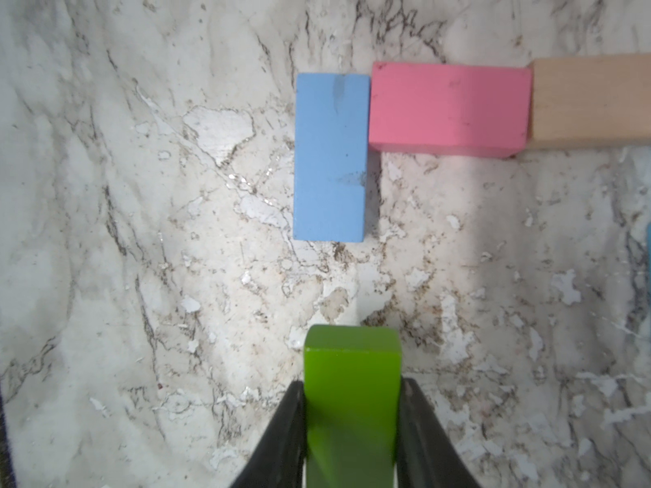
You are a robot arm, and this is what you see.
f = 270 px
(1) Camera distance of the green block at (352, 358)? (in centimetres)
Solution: 8.1 centimetres.
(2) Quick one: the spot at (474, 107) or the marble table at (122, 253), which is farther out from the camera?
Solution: The marble table at (122, 253).
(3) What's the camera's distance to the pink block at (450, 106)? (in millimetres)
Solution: 102 millimetres.
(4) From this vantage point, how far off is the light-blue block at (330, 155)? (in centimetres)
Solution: 10.8 centimetres.
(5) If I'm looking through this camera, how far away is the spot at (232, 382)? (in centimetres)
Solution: 13.5 centimetres.
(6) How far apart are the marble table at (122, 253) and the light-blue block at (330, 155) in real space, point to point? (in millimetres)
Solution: 106 millimetres.
